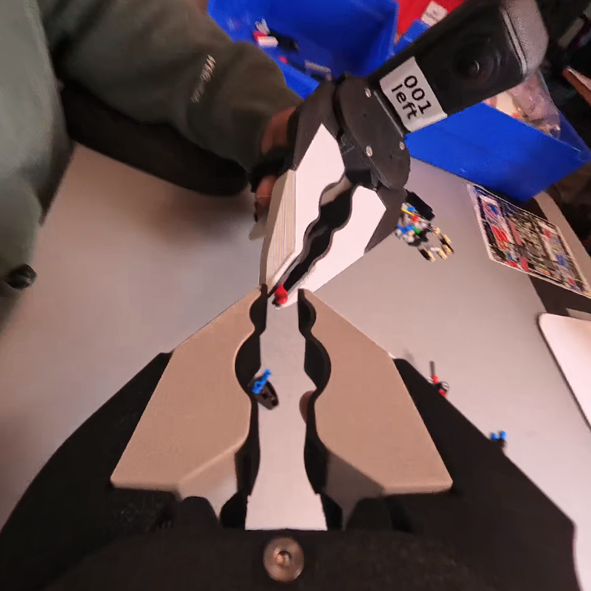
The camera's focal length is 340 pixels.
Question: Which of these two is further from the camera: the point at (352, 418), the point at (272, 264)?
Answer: point at (272, 264)

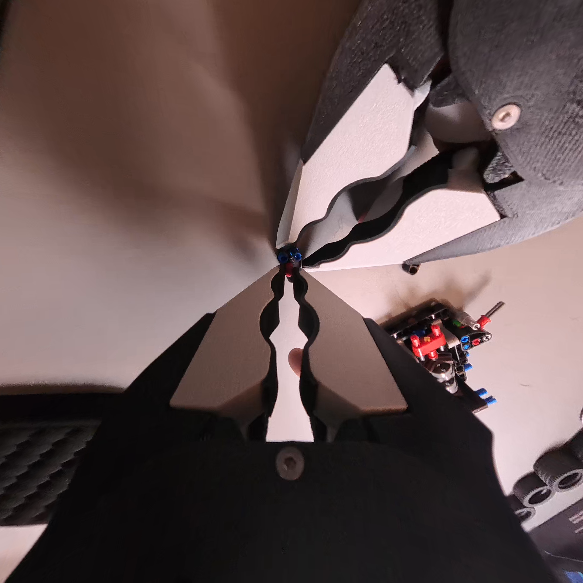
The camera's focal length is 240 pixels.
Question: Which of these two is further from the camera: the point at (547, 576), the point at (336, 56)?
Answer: point at (336, 56)

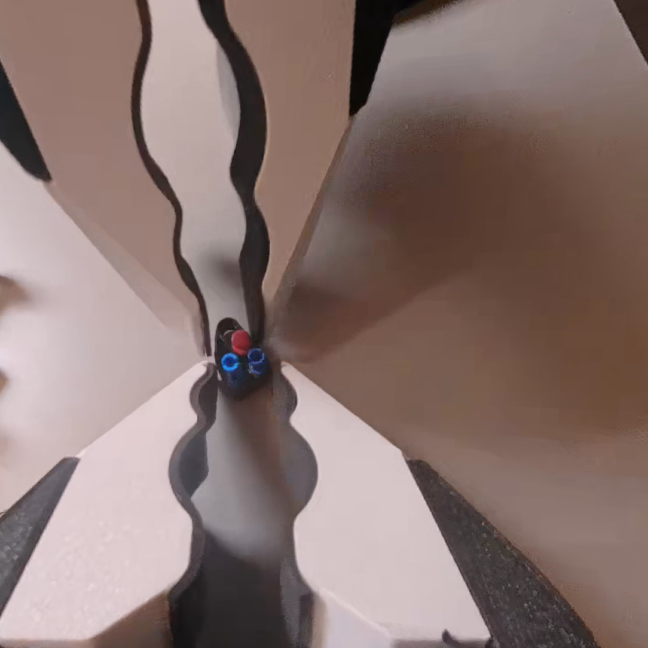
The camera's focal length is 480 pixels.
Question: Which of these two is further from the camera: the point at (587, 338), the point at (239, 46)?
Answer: point at (587, 338)

